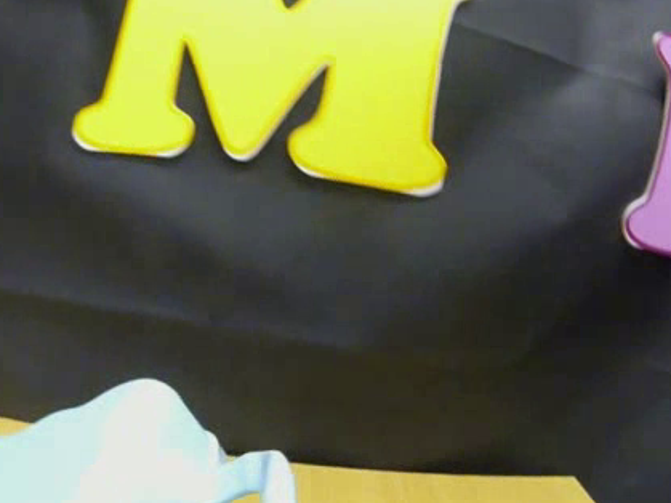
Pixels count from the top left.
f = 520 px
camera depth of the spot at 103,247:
438 millimeters
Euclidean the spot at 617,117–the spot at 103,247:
538 millimeters
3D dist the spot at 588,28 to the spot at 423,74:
215 millimeters
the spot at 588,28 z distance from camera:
452 millimeters
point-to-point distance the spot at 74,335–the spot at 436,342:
364 millimeters
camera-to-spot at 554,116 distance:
464 millimeters
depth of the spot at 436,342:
496 millimeters
